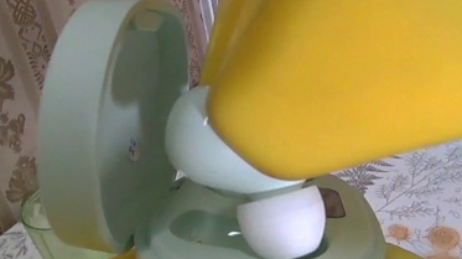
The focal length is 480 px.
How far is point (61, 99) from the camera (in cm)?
6.2
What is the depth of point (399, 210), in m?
0.476
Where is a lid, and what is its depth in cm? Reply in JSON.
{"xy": [118, 68], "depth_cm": 7.0}
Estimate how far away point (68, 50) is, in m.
0.065
